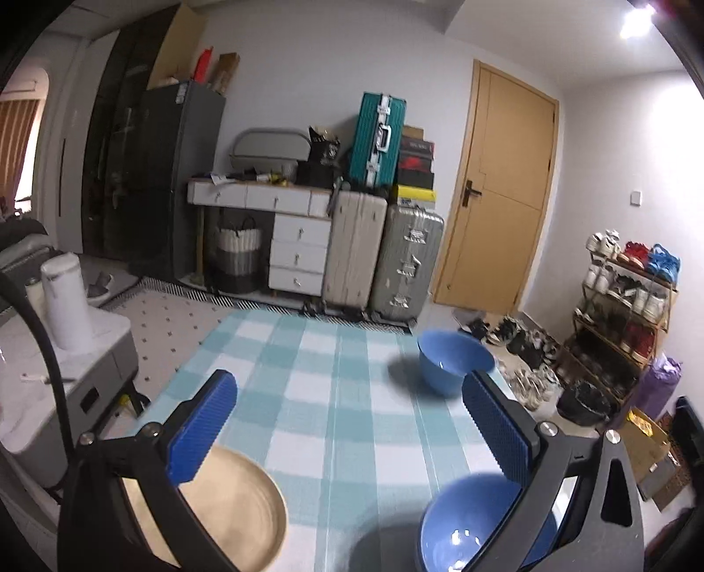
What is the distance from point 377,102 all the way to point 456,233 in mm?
1158

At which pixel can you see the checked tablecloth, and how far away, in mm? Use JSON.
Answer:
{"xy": [335, 396], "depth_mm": 437}

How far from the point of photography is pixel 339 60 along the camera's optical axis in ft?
4.88

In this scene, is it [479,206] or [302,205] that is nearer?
[302,205]

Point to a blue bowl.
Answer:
(456, 365)

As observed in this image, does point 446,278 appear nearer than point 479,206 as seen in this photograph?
No

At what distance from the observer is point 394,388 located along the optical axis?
481 millimetres

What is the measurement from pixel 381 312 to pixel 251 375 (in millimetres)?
1295

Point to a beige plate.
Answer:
[238, 515]

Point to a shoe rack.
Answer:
(625,308)

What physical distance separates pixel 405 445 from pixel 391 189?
146.9 centimetres

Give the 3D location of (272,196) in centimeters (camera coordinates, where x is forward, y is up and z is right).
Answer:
(145.0, 55.2, -44.6)

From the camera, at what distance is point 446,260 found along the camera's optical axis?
2057 millimetres

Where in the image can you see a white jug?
[66, 304]

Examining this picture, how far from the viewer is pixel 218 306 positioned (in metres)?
1.48

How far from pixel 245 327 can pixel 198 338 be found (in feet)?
2.55

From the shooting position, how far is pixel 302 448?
32.4 centimetres

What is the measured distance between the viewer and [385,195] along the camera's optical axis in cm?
151.0

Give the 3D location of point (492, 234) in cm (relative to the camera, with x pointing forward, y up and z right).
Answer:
(196.5, 47.0, 116.1)

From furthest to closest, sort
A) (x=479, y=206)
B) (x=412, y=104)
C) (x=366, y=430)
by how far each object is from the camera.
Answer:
(x=479, y=206) → (x=412, y=104) → (x=366, y=430)

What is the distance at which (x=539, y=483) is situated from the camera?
4.2 cm

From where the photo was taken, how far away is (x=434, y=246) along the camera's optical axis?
1520 mm
